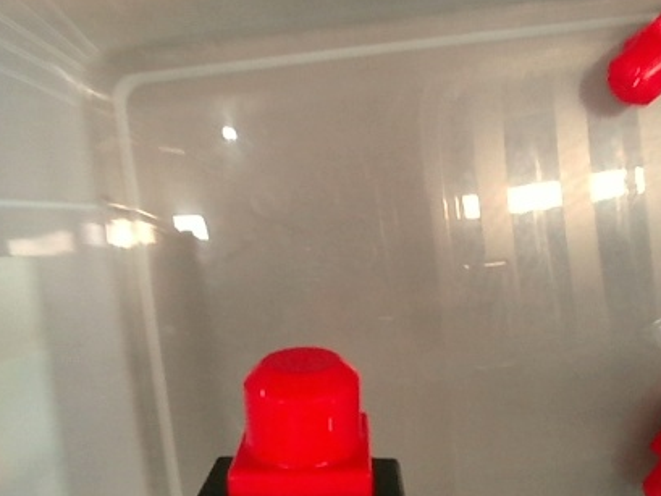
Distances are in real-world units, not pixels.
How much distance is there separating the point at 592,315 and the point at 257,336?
0.537ft

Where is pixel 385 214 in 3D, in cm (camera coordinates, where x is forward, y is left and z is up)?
(30.2, -2.7, 1.6)

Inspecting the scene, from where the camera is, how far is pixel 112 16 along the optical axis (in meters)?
0.30

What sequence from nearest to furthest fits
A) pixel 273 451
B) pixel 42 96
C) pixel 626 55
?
pixel 273 451, pixel 626 55, pixel 42 96

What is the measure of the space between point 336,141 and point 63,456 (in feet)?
0.67

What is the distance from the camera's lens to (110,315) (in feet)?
1.00

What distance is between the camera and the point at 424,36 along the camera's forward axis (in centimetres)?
30.2

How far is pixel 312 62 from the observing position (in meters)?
0.30

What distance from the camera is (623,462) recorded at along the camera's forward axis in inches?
11.87

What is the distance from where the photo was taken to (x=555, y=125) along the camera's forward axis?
0.30 m

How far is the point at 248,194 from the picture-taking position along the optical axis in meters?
0.30

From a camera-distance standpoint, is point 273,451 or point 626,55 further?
point 626,55

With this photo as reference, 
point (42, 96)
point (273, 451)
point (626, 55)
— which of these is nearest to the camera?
point (273, 451)

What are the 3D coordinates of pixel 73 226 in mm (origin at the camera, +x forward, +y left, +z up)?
(304, 123, 10)

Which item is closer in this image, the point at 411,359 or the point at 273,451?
the point at 273,451

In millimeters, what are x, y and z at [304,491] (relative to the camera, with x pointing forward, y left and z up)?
(130, 5, -52)

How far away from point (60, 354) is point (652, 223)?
29.5cm

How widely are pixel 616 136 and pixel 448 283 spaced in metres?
0.11

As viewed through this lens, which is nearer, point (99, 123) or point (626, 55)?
point (626, 55)

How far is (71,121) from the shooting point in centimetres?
30.4

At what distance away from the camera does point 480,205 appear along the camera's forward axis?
302 millimetres

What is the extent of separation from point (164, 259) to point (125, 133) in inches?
2.47

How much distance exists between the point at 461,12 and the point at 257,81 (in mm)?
102
